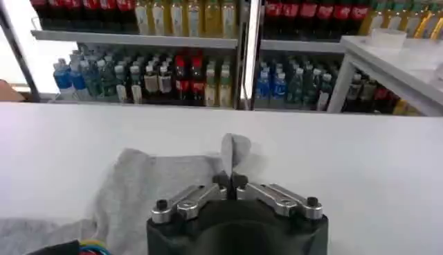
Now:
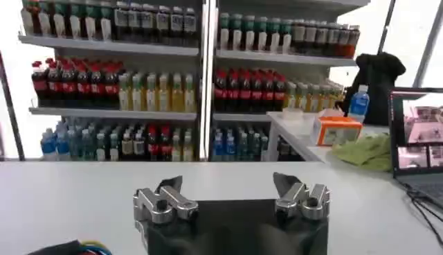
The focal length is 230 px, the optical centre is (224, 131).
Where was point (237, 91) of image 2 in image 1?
[297, 6]
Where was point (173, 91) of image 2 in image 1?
[206, 7]
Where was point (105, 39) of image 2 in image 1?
out of view
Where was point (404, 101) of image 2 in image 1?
out of view
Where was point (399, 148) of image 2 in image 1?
out of view
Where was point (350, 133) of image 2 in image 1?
out of view
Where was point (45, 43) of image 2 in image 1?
out of view
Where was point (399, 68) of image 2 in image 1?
out of view
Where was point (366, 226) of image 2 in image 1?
out of view
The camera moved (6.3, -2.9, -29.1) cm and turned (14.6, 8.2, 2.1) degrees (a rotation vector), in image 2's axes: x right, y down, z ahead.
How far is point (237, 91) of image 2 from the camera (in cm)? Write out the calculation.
Match in image 1: (297, 6)
Lens distortion: small
Without the rotation = (297, 6) rotated by (-14.6, -8.2, -2.1) degrees = (254, 75)
Parallax in x = 254 - 237 = 17 px
Pixels from centre = 254 - 224 = 30 px
Depth = (focal length * move right - pixels from centre * move ahead) / parallax = (230 * 6.3 - 30 * (-29.1)) / 17 = (1449 - (-873)) / 17 = 2322 / 17 = 136.6 cm
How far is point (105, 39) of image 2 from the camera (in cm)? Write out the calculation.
Match in image 1: out of view, so can't triangulate
Depth by eye ≈ 119.6 cm
